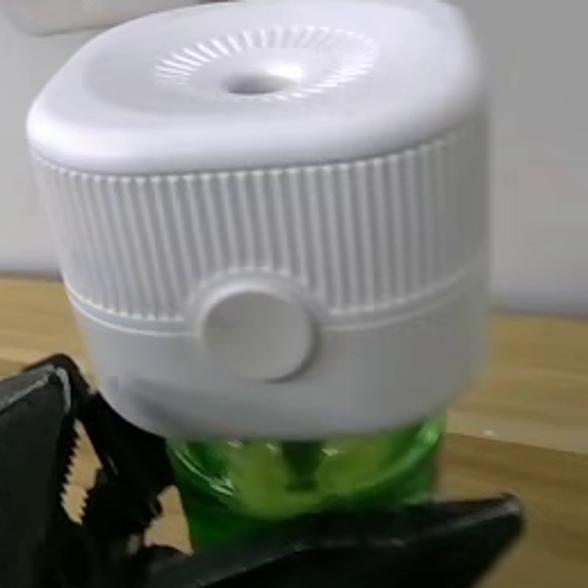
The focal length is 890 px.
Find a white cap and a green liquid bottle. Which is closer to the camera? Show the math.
White cap: pixel (263, 167), depth ≈ 8.8 cm
Green liquid bottle: pixel (242, 486), depth ≈ 12.4 cm
Compare the depths: 8.8 < 12.4
Closer: white cap
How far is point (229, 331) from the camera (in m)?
0.10
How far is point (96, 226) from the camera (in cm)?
9.6
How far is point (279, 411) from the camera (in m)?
0.11
